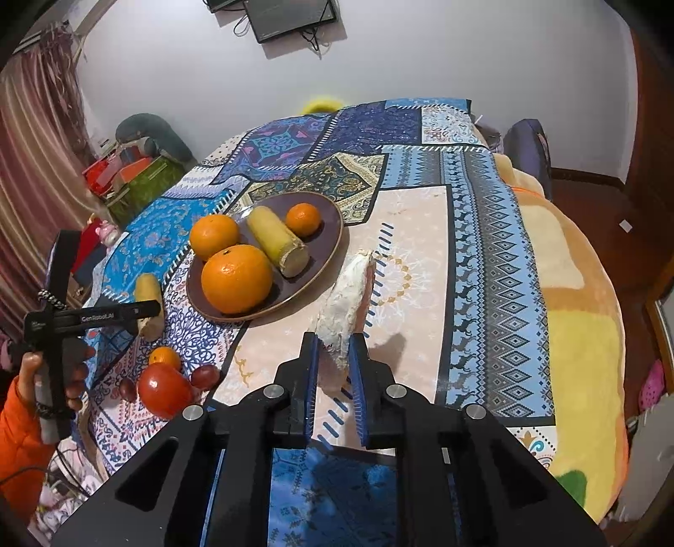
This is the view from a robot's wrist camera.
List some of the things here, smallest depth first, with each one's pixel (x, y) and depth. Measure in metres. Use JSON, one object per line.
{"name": "red tomato", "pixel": [162, 389], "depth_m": 0.158}
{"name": "patchwork bedspread", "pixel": [485, 293], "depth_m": 0.189}
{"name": "red grape", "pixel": [127, 388], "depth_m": 0.189}
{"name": "orange fruit", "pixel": [164, 355], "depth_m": 0.201}
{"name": "orange fruit", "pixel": [236, 280], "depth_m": 0.202}
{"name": "brown plate", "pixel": [322, 245], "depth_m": 0.256}
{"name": "orange fruit", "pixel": [303, 219], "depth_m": 0.264}
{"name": "orange fruit", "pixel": [211, 234], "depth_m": 0.272}

